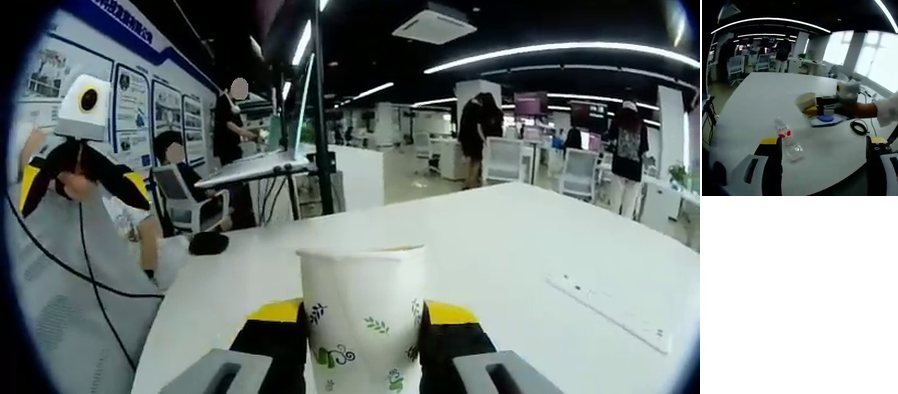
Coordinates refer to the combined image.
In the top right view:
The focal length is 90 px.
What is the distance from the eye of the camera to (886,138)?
29.1cm

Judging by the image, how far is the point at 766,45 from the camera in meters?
2.67

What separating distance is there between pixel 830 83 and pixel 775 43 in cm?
288.3

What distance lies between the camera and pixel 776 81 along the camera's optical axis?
814 millimetres

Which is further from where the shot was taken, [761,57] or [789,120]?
[761,57]

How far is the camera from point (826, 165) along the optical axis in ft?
0.71

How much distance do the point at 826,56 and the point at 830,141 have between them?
4.46 m

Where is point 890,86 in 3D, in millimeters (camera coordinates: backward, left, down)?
(-1327, -2299, -351)

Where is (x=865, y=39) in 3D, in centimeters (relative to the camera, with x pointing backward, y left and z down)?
(-183.8, -205.1, -211.0)

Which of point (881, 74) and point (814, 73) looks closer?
point (881, 74)

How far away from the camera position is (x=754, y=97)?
1.709 ft

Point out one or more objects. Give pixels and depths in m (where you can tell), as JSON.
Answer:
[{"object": "black coiled cable", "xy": [859, 126]}, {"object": "white table", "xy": [759, 102], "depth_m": 0.487}, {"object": "blue disc", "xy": [824, 119], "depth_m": 0.417}, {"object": "red label", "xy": [788, 133], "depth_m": 0.270}]

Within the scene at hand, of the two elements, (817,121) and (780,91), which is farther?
(780,91)

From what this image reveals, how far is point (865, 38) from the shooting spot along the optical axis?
181.0 centimetres

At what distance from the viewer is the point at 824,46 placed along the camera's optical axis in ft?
13.53

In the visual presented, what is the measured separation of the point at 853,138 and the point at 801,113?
0.991 ft

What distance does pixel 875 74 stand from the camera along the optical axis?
1.73m

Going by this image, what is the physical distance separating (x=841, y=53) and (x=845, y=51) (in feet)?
0.73
